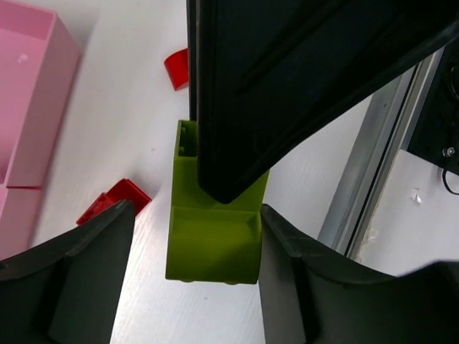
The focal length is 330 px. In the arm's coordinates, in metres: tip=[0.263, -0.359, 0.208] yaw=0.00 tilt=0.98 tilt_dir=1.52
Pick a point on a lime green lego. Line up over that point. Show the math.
Lime green lego: pixel (215, 242)
Going straight down, the gripper lands at: (189, 209)
Gap right in the image ≈ 0.008 m
Gap up in the image ≈ -0.011 m
Image right, in the arm's axes = (cos(yaw), sin(yaw)) = (cos(0.00), sin(0.00)) = (1.000, 0.000)
Image up, in the arm's axes = (-sin(yaw), cos(yaw)) = (0.000, 1.000)
Move = gap right × image right + gap up × image up = 0.008 × (1.000, 0.000) + (-0.011) × (0.000, 1.000) = (0.008, -0.011) m
Goal = tip + move = (0.263, -0.359) + (0.008, -0.011) = (0.271, -0.370) m
Distance to move = √(0.008² + (-0.011)²) = 0.014 m
Lined up before moving (within 0.02 m)? 0.014 < 0.02, so yes
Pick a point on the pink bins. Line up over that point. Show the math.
Pink bins: pixel (42, 102)
Going straight down, the gripper lands at: (189, 209)
Gap right in the image ≈ -0.124 m
Gap up in the image ≈ 0.088 m
Image right, in the arm's axes = (cos(yaw), sin(yaw)) = (cos(0.00), sin(0.00)) = (1.000, 0.000)
Image up, in the arm's axes = (-sin(yaw), cos(yaw)) = (0.000, 1.000)
Move = gap right × image right + gap up × image up = -0.124 × (1.000, 0.000) + 0.088 × (0.000, 1.000) = (-0.124, 0.088) m
Goal = tip + move = (0.263, -0.359) + (-0.124, 0.088) = (0.139, -0.271) m
Distance to move = √((-0.124)² + 0.088²) = 0.152 m
Lined up before moving (within 0.02 m)? 0.152 ≥ 0.02, so no
